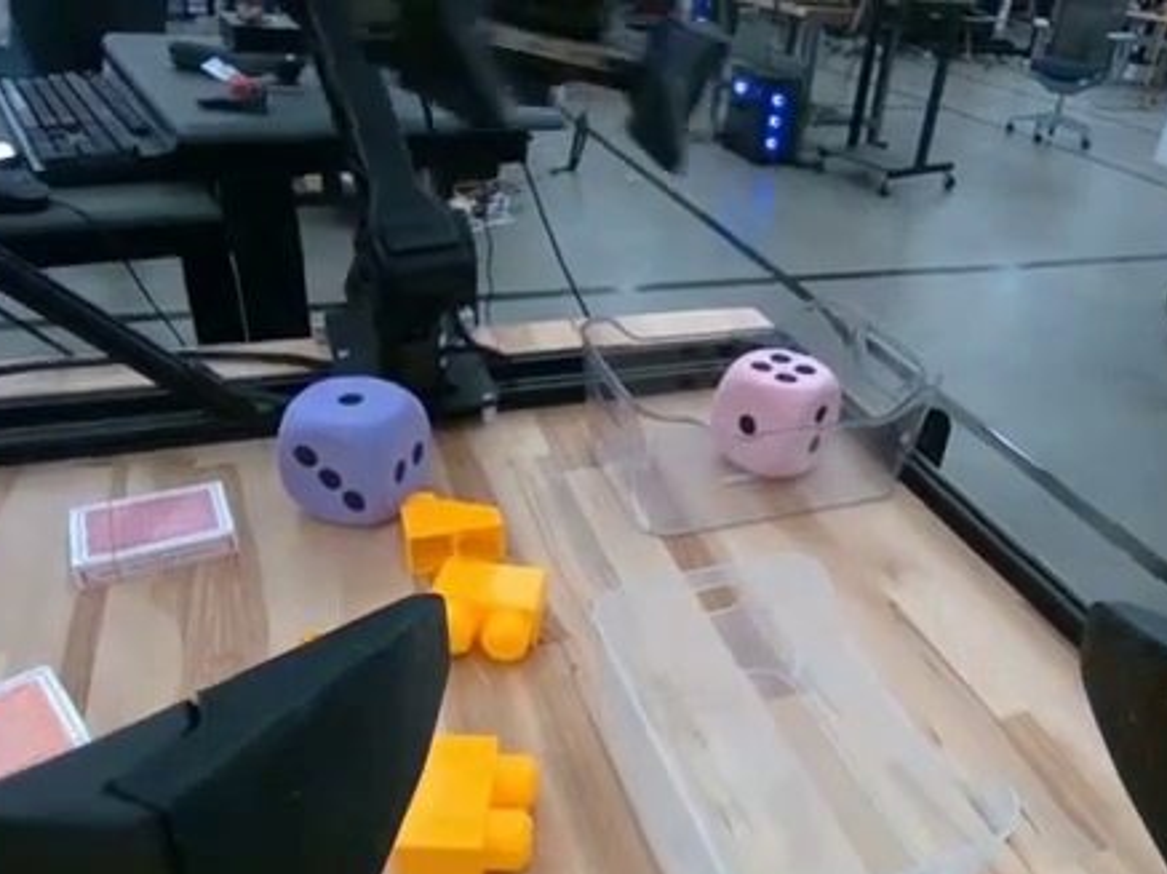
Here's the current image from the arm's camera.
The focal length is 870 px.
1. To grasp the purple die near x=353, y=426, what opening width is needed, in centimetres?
10.0 centimetres wide.
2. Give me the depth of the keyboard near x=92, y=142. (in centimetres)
Approximately 99.0 centimetres.
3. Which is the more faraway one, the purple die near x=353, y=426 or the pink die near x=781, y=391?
It's the pink die.
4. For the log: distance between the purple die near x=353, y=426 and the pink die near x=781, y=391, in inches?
Around 12.3 inches.
